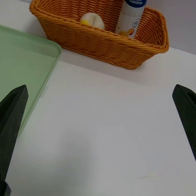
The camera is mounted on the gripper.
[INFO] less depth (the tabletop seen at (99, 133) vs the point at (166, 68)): the tabletop seen at (99, 133)
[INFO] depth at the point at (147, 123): 364 millimeters
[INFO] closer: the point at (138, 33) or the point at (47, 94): the point at (47, 94)
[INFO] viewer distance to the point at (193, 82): 495 millimeters
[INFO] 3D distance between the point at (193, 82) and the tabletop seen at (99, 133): 310 millimeters
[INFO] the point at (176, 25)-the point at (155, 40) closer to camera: the point at (155, 40)
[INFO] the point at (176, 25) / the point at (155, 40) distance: 135 millimeters
